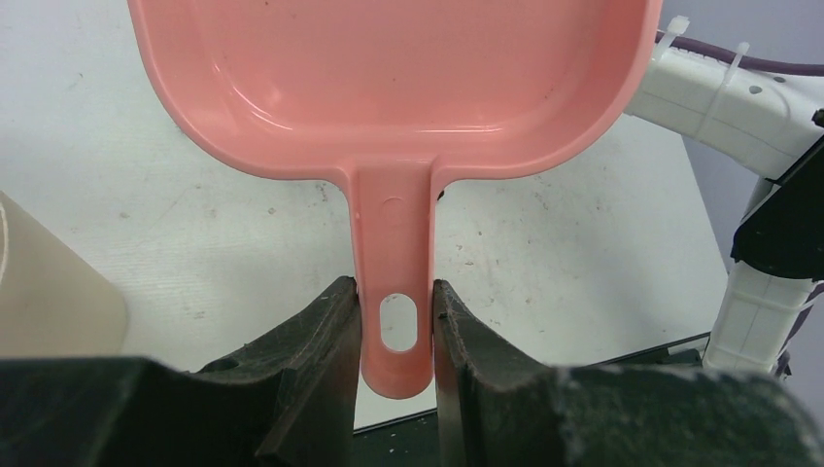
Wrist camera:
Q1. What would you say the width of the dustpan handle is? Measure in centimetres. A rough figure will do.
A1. 2

